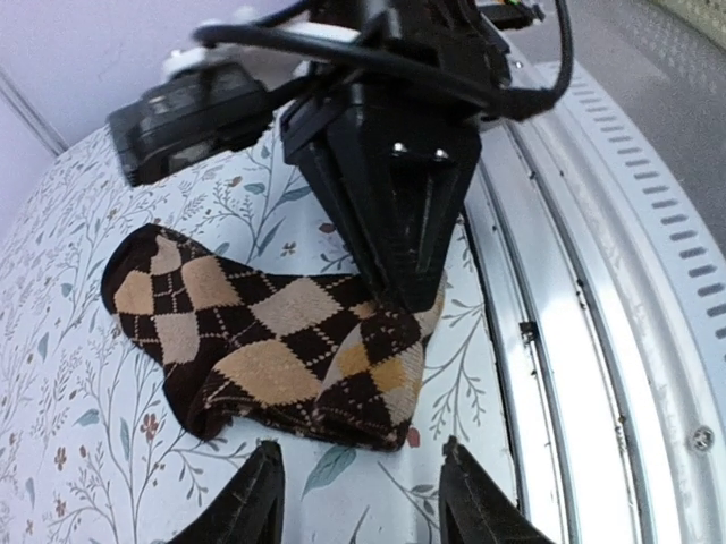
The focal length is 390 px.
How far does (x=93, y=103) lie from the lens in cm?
58.8

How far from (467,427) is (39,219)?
61.8 centimetres

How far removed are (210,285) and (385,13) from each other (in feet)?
0.530

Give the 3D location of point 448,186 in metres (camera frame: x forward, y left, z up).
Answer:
(0.153, -0.036, 0.033)

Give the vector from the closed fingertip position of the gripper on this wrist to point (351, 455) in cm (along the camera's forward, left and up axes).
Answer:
(5.3, 0.4, -2.6)

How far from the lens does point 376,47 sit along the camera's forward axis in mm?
114

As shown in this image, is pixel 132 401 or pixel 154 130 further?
pixel 132 401

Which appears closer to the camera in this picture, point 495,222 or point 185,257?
point 495,222

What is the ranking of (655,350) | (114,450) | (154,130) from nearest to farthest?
1. (154,130)
2. (655,350)
3. (114,450)

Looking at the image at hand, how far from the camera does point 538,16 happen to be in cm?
30.7

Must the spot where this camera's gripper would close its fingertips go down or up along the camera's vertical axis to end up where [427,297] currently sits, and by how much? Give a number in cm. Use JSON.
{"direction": "up", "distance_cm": 4.0}

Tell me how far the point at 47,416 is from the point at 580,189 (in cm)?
38.9

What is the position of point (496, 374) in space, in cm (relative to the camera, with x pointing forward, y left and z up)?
(14.8, -5.6, -4.4)

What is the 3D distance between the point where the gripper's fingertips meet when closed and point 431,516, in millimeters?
58

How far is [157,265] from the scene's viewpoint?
23.1cm

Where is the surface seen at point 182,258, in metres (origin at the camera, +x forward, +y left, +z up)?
(0.224, 0.111, 0.005)

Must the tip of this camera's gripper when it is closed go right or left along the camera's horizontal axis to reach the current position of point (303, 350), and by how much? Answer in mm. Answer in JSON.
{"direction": "left", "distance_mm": 26}

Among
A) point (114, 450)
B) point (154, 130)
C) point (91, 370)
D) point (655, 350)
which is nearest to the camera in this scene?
point (154, 130)

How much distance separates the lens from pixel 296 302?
7.32 inches

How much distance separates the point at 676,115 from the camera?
0.187 m

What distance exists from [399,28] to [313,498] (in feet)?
0.580

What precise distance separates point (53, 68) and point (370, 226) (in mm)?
779

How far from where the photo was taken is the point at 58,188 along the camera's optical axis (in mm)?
476

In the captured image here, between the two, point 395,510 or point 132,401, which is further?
point 132,401

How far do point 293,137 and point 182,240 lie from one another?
11.9 cm

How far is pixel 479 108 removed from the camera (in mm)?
134

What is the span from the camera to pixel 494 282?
17.1cm
